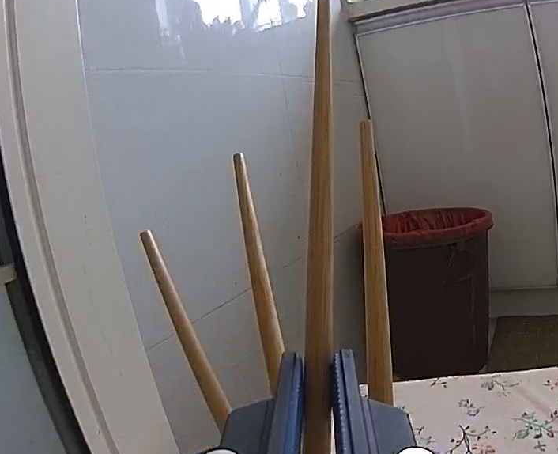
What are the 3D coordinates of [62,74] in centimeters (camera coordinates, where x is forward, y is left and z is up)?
(29.8, 14.9, 10.4)

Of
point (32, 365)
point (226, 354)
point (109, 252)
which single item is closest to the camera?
point (32, 365)

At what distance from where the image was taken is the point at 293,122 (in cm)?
80.8

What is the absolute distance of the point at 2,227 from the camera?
264mm

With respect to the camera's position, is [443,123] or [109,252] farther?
[443,123]

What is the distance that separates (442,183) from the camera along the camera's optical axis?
40.79 inches

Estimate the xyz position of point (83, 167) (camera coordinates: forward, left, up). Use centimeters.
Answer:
(31.2, 13.3, 4.1)

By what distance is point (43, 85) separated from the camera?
284mm

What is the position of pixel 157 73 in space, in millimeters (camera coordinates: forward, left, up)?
(543, 144, 180)

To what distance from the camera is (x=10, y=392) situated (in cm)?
25.9

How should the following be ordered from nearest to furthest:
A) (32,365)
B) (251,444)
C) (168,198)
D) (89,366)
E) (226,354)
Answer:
(251,444) < (32,365) < (89,366) < (168,198) < (226,354)

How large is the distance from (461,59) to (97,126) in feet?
2.581

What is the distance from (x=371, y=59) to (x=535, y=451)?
3.124ft

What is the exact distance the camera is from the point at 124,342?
33.0cm

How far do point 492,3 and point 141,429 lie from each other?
99.4 cm

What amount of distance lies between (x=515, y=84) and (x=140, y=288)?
833mm

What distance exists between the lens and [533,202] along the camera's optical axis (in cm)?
93.8

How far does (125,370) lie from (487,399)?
0.270 m

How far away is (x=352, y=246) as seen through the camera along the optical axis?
93.4cm

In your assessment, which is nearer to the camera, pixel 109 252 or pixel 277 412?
pixel 277 412

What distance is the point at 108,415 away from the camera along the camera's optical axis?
30.5cm

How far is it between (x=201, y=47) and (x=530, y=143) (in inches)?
27.40

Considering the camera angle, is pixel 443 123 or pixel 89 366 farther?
pixel 443 123
